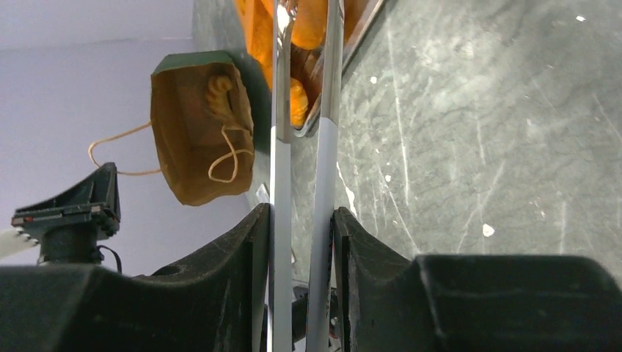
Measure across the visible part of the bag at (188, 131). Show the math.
Physical span ≈ 19.0 cm
Edge pixels: (151, 100), (249, 184)
Span in pixels = sqrt((249 - 151)^2 + (184 - 100)^2) = 129 px
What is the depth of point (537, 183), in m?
0.192
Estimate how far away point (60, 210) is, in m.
0.387
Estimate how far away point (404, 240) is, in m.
0.319
